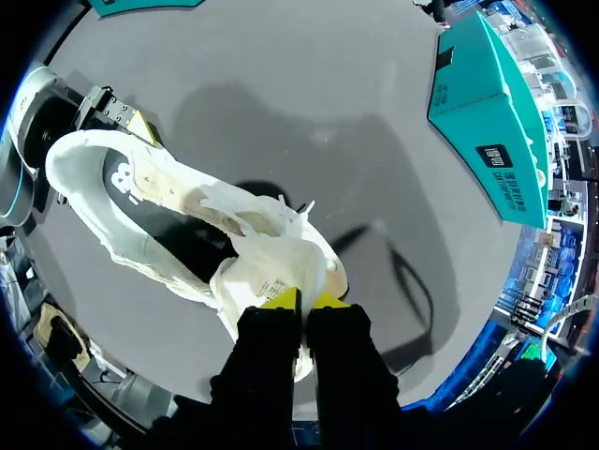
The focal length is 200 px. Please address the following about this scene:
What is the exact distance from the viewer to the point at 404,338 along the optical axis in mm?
265

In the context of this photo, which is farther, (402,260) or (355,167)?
(402,260)

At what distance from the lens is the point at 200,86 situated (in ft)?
0.541

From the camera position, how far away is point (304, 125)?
195mm

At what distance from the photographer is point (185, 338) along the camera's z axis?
19.0 centimetres

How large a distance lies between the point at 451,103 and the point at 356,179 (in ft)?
0.594

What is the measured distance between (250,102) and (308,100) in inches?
2.48

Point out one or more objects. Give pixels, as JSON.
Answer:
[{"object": "white tongue", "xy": [263, 276]}]

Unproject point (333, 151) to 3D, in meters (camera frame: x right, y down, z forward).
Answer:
(0.032, -0.069, 0.204)

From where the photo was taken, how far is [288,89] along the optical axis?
0.611 ft

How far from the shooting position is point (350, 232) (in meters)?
0.218

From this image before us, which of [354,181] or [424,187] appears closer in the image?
[354,181]

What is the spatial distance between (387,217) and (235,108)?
213mm

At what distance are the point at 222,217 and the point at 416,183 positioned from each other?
23.4 cm

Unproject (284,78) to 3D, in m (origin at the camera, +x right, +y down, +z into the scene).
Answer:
(-0.021, -0.154, 0.183)

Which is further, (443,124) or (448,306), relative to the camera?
(448,306)

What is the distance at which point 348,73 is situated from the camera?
19.6 cm

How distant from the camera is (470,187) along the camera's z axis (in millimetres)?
260
